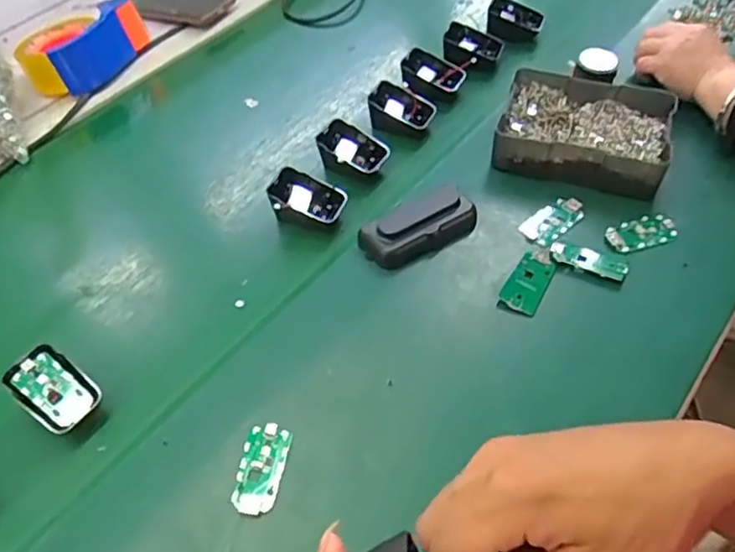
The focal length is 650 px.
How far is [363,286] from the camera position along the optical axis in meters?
0.560

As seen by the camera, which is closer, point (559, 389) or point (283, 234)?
point (559, 389)

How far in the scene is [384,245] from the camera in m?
0.565

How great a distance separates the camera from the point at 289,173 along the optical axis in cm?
62.4

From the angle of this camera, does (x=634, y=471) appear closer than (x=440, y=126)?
Yes

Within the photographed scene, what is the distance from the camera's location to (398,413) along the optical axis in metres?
0.489

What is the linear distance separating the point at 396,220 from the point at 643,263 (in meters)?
0.218

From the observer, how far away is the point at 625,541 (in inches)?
9.68

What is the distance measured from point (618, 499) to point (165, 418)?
1.144 ft

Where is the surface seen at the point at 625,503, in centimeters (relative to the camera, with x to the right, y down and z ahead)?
(9.9, 8.7, 24.7)

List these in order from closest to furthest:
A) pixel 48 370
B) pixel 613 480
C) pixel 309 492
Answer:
pixel 613 480 → pixel 309 492 → pixel 48 370

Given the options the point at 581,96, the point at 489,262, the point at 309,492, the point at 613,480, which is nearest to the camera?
the point at 613,480

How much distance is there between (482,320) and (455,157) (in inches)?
8.05

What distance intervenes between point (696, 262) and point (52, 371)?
0.538m

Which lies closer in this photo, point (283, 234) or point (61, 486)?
point (61, 486)

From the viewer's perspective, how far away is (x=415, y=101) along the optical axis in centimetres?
70.4

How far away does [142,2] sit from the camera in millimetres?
999

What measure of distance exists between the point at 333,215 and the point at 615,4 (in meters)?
0.658

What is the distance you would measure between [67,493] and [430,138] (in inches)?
19.25

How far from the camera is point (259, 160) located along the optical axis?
0.698m

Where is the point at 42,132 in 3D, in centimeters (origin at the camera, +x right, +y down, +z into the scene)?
(-38.1, -16.8, 75.7)

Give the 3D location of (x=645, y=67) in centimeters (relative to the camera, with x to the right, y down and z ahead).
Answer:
(30.3, -22.7, 70.4)

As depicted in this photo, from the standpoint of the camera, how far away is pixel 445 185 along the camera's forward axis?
618 millimetres
